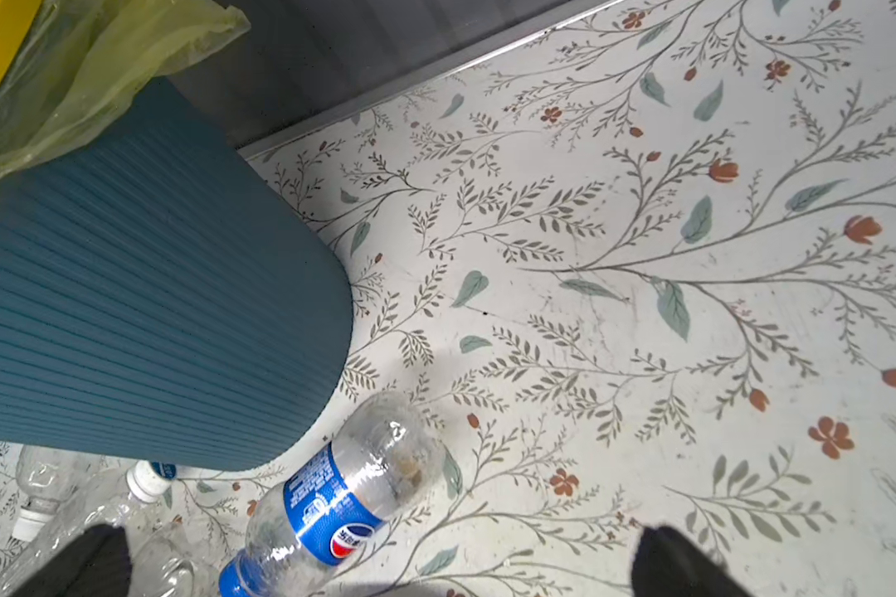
(1) Is the gripper currently to the right of the bin at (x=96, y=313), so that it must move left? Write 1 for yes and 0 for no.
Solution: 1
(2) how far forward along the approach axis is the bin at (x=96, y=313) relative to the finger tips
Solution: 15.7cm
